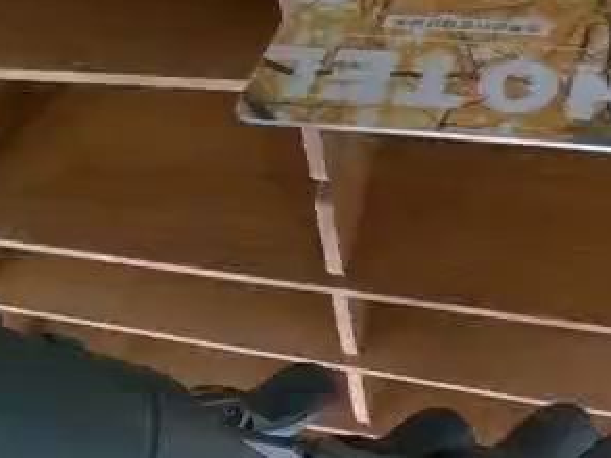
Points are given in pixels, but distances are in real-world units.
How much distance lies between the spot at (426, 92) and the spot at (205, 296), point to point? Round it. Tell me briefly.

It comes to 0.12 meters.

Is the spot at (426, 92) set back farther from the camera than the spot at (272, 275)?

no

How far into the scene is the spot at (468, 128), counting from the camera? Round it. Tell me briefly.

I'd say 0.11 meters.

is the spot at (445, 240) further away than 0.1 meters from cam

yes

Give me the range from the camera to the spot at (234, 346). Round it. Tell me briefly.

0.22 meters or so.

0.09 meters: is the spot at (253, 182) farther than that from the camera?

yes

What is the depth value of the spot at (205, 296)? Round it. Tell me briefly.

0.23 meters or so.

